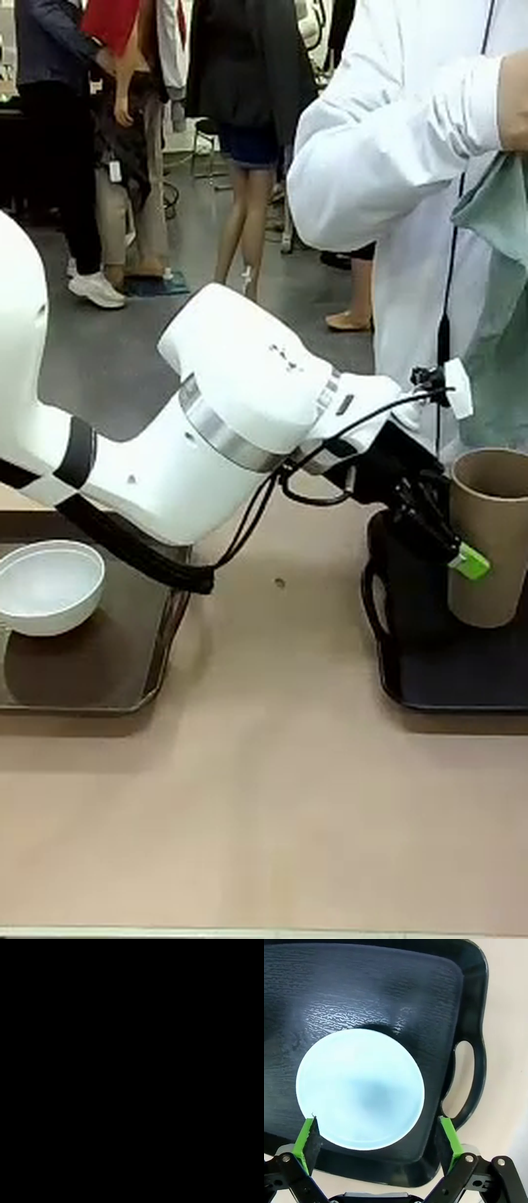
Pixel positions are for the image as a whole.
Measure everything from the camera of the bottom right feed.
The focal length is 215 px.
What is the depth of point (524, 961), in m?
0.189
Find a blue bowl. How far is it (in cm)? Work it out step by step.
Location: (361, 1087)
Endpoints: (315, 1043), (406, 1134)
Size in pixels = sqrt((406 - 315)^2 + (1134 - 1043)^2) = 129 px
Actual size ≈ 11.3 cm
Depth = focal length * actual size / size in pixels = 215 * 11.3 / 129 = 18.8 cm
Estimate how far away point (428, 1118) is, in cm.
24.3
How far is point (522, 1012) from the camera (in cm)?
20.5
